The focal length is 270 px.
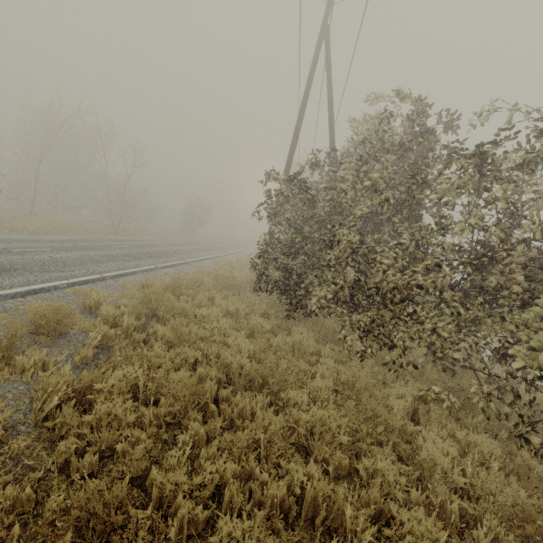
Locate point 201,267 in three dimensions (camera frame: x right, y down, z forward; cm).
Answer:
(-386, -21, 1496)

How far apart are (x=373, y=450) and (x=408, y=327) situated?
6.19ft

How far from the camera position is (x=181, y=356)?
5.21 metres

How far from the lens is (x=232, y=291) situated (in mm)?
10711

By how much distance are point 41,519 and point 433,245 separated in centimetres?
631

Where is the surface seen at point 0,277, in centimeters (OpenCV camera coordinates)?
(-684, 16, 685)

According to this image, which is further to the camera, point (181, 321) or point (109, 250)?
point (109, 250)

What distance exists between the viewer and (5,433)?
2.84 meters

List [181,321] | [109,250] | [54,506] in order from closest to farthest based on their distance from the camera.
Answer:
[54,506] → [181,321] → [109,250]

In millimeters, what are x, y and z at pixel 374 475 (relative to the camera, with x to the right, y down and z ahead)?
(1286, 2545, 3387)

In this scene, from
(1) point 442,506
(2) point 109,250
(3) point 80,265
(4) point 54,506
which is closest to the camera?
(4) point 54,506

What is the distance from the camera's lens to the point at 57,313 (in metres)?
4.82

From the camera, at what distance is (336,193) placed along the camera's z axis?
557 centimetres

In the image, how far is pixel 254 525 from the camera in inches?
93.5

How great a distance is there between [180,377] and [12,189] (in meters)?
26.6

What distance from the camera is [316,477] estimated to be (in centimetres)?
302

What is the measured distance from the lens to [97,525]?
2.10 meters

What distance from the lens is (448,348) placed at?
4309mm

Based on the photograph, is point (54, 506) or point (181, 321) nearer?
point (54, 506)

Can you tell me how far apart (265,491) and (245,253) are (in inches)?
1080

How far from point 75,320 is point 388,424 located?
226 inches

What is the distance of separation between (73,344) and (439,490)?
582cm

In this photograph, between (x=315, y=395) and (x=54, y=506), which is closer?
(x=54, y=506)
